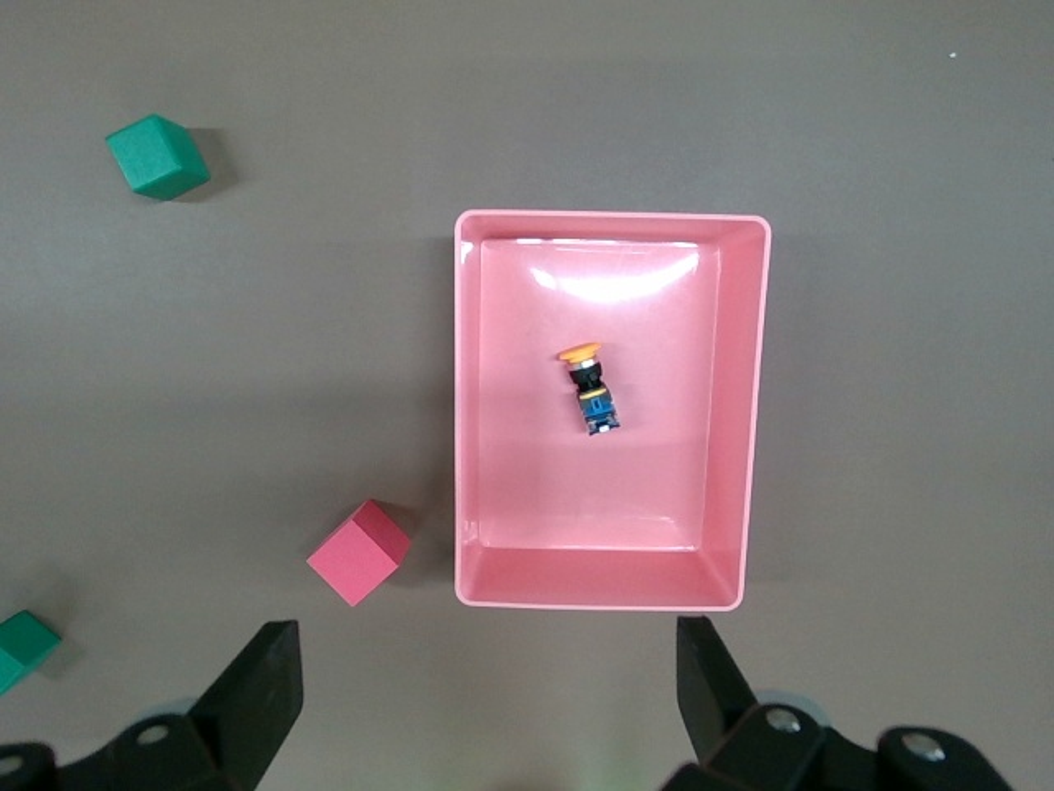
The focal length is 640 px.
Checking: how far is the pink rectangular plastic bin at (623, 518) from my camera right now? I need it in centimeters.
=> 62.0 cm
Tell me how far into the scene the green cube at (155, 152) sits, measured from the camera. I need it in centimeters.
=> 52.6 cm
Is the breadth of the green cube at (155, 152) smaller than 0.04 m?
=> no
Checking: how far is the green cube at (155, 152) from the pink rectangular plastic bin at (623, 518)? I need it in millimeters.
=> 524 mm
